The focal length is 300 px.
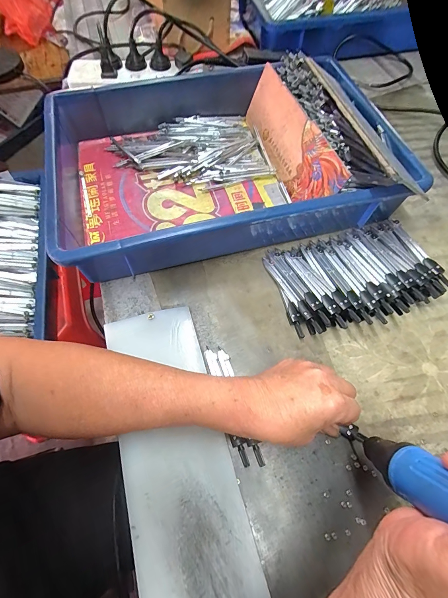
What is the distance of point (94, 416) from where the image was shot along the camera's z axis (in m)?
0.225

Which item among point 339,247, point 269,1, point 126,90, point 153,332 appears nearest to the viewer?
point 153,332

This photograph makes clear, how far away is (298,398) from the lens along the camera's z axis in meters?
0.235

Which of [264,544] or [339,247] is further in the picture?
[339,247]

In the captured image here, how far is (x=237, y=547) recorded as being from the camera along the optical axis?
0.775ft

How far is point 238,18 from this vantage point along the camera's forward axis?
0.651 metres

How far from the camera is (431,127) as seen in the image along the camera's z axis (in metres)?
0.484

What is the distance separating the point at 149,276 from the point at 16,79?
2.138 feet

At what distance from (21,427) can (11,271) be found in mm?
331

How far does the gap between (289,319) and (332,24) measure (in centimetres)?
53.2

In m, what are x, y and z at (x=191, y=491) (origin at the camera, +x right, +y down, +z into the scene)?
(-0.028, 0.164, 0.253)

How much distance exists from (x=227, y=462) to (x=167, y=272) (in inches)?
8.49

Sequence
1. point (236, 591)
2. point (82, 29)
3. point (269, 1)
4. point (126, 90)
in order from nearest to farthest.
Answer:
point (236, 591), point (126, 90), point (269, 1), point (82, 29)

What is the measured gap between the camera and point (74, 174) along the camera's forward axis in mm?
411

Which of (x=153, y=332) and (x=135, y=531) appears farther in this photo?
(x=153, y=332)

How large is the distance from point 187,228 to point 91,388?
170mm

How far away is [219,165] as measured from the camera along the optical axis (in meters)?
0.424

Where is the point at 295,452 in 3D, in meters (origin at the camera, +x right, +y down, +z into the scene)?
(0.066, 0.143, 0.277)

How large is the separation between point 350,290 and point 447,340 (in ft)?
0.402

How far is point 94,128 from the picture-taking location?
0.444 metres

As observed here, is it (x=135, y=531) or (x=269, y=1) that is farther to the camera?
(x=269, y=1)

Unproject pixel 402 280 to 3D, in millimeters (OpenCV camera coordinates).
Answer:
(199, -20, 331)

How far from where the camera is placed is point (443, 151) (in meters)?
0.459
